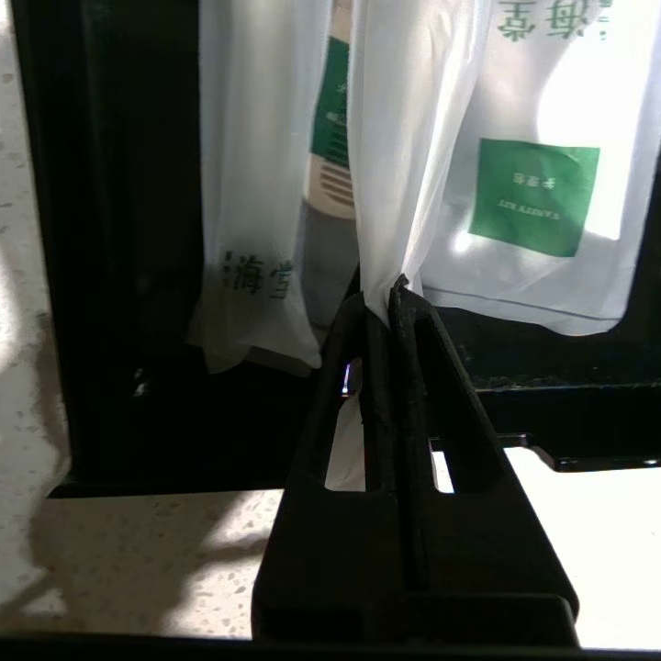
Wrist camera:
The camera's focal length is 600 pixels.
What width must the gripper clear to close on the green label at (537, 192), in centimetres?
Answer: About 2.9 cm
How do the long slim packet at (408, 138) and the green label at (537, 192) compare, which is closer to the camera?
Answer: The long slim packet
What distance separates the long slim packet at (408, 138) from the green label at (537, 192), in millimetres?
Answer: About 45 mm
